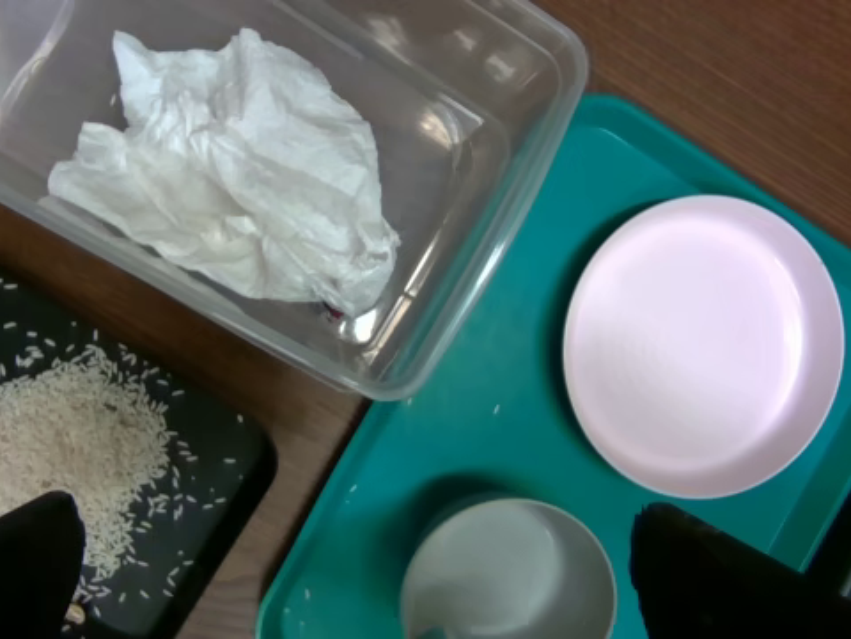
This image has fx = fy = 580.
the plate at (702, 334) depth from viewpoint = 373 mm
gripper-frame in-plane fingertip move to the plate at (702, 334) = Right 224 mm, down 100 mm
